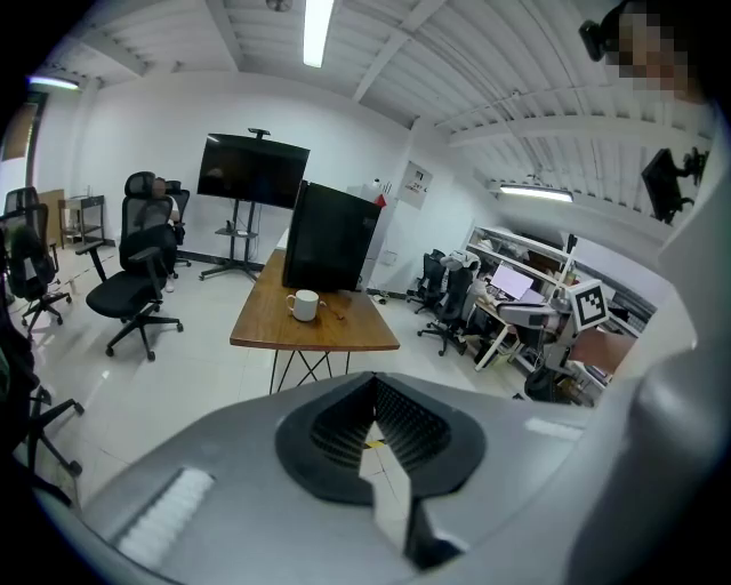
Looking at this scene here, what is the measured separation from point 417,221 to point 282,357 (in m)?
2.522

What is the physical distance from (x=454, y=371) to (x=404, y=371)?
635mm

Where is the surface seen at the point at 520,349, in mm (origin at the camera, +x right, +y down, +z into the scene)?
(2302, 867, 2027)

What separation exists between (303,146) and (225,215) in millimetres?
1329

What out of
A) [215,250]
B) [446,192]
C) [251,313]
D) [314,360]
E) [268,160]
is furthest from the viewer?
[446,192]

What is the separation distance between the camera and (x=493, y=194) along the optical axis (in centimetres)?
297.6

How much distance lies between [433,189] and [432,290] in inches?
63.33

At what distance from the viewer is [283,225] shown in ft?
6.805

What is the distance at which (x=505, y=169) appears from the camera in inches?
83.74

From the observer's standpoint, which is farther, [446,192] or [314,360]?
[446,192]

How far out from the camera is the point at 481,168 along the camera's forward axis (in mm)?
2493

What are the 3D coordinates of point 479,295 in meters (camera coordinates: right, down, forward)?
(1.190, 0.040, 1.653)

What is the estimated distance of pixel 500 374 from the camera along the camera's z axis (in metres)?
1.810

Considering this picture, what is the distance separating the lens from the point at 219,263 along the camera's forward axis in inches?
78.88

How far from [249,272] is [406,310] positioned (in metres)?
2.350

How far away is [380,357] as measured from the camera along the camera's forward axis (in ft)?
5.313

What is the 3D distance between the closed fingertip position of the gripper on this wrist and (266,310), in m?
0.616

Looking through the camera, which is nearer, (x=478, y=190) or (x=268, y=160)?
(x=268, y=160)

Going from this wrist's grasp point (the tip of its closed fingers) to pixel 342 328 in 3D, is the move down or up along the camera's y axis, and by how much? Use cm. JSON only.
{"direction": "down", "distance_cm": 9.0}

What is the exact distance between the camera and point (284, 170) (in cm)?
153.6

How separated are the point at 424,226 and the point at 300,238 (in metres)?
2.405

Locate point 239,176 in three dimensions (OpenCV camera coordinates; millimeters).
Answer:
(-1379, -1242, 1399)

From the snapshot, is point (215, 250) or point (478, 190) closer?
point (215, 250)

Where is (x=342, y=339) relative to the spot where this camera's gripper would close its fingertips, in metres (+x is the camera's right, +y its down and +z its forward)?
(-0.098, 0.119, 0.488)

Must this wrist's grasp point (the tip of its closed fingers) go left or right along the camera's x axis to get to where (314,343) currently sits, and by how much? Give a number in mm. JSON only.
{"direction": "left", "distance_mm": 179}

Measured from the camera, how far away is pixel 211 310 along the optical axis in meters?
1.326

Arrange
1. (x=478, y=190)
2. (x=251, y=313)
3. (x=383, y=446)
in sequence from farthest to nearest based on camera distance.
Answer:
(x=478, y=190), (x=383, y=446), (x=251, y=313)
